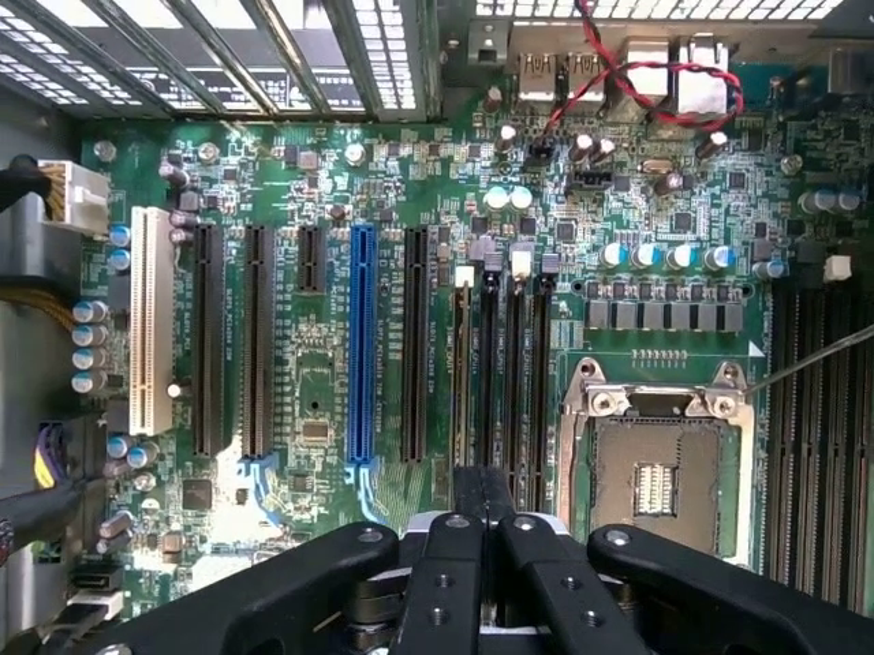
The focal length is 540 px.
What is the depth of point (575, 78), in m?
0.196
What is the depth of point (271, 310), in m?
0.213
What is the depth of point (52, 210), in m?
0.190
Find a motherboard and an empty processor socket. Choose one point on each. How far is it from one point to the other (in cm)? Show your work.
Motherboard: at (340, 190), depth ≈ 21.4 cm
Empty processor socket: at (656, 478), depth ≈ 21.1 cm
Difference in the image plane ≈ 16.9 cm
Depth difference = 21.4 - 21.1 = 0.3 cm
Total distance = √(difference in the image plane² + depth difference²) = √(16.9² + 0.3²) = 16.9 cm
